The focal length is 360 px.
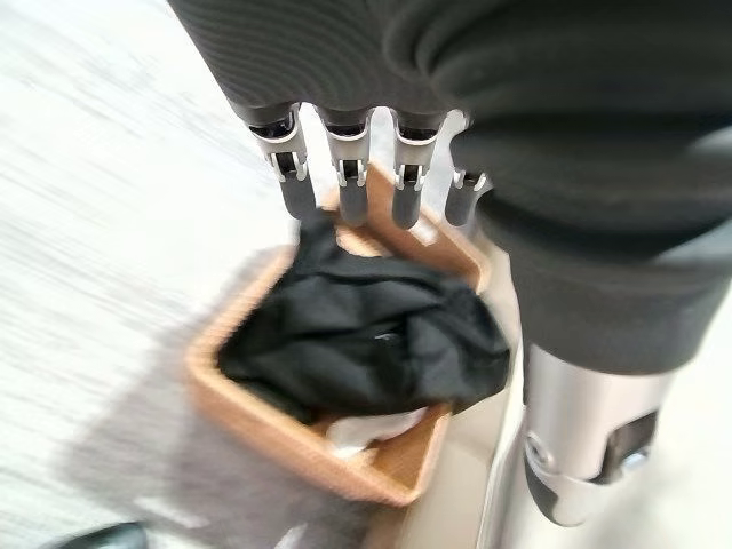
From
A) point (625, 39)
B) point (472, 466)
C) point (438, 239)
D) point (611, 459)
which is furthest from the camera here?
point (438, 239)

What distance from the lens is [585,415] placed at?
0.062 metres

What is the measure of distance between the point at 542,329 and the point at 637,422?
0.077 feet

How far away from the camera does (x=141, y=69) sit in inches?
25.99

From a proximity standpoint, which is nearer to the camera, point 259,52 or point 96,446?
point 259,52

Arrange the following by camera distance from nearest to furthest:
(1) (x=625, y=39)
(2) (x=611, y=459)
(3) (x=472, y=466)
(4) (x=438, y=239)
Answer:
(1) (x=625, y=39)
(2) (x=611, y=459)
(3) (x=472, y=466)
(4) (x=438, y=239)

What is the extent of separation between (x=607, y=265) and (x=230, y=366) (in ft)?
1.461

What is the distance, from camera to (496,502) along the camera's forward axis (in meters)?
0.382

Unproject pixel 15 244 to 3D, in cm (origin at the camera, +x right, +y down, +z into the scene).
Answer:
(-47.9, -6.9, 47.4)

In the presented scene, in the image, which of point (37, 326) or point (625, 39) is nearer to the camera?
point (625, 39)

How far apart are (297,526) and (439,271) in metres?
0.410

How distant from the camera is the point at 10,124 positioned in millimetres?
525

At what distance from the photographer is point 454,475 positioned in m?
0.400

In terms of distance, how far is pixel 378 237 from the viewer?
60.5 centimetres

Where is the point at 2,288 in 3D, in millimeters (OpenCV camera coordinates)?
(-472, -8, 450)

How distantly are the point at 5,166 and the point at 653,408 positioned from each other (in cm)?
75.2

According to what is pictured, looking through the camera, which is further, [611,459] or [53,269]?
[53,269]

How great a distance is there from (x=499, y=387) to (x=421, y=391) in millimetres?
115

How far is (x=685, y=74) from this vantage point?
0.131ft

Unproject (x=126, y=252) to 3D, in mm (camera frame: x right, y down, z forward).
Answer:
(-368, -65, 533)

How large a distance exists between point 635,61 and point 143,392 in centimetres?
57.5

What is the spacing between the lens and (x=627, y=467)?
6.8 cm

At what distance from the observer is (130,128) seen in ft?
1.995
